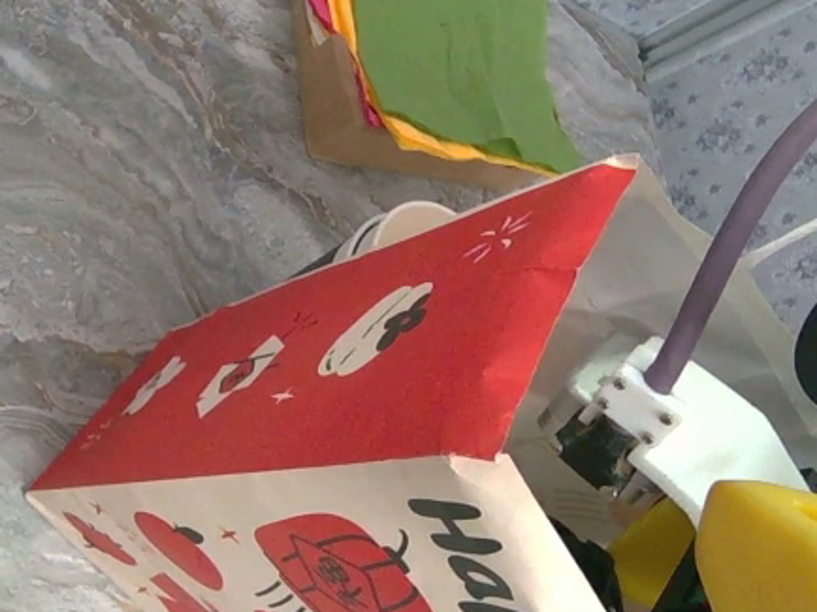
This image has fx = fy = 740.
<question>Side of the red-and-white paper bag seen at (362, 343) with respect to the end effector: left or right?</question>
<answer>Confirmed: right.</answer>
<question>Report the distance the red-and-white paper bag seen at (362, 343) lies ahead of the fingertips along the gripper's heading.</question>
<answer>Around 10.2 centimetres forward.</answer>
